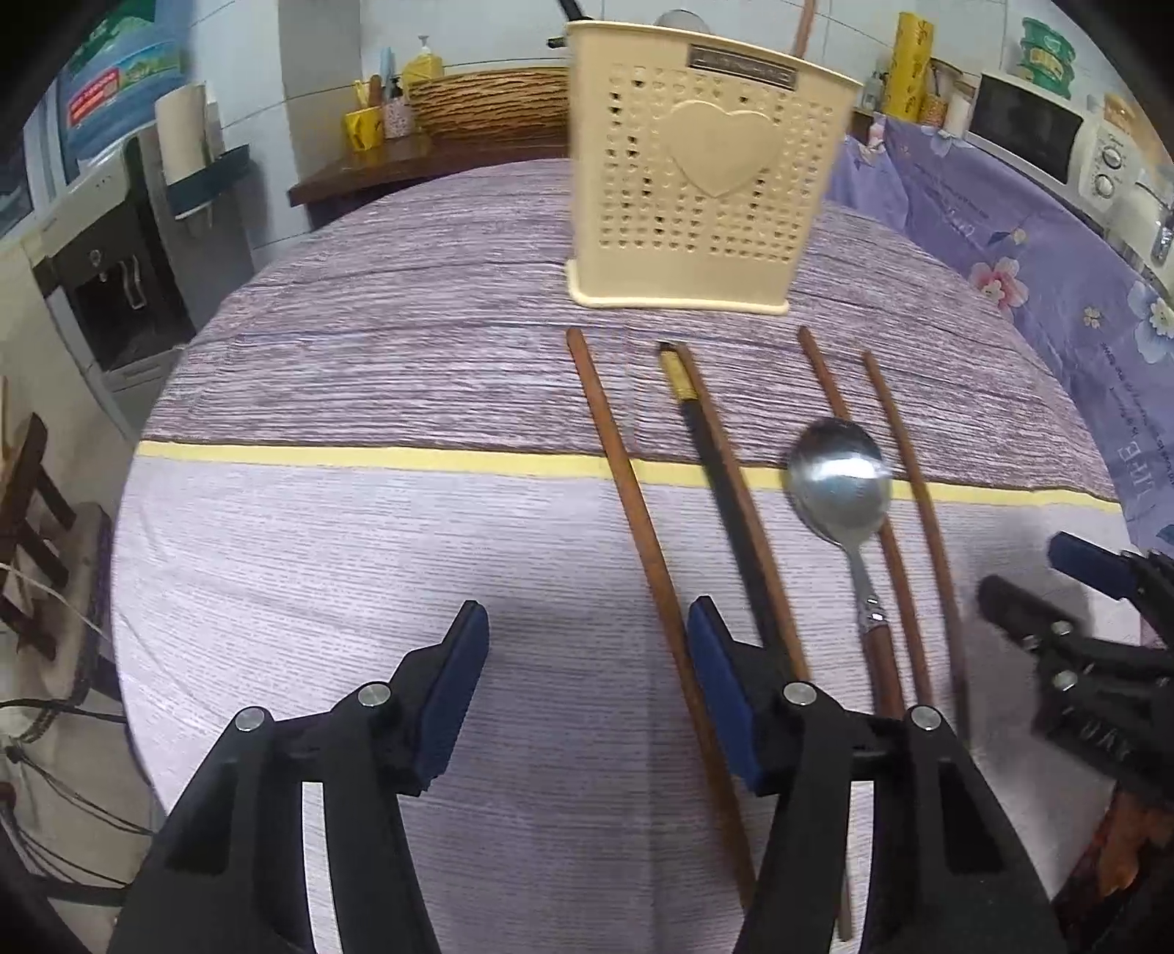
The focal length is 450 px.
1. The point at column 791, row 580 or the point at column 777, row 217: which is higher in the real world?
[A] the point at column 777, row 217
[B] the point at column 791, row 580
[A] the point at column 777, row 217
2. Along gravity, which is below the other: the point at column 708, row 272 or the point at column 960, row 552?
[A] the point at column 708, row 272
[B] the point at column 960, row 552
[B] the point at column 960, row 552
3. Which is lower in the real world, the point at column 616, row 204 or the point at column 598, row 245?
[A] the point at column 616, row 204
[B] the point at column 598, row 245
[B] the point at column 598, row 245
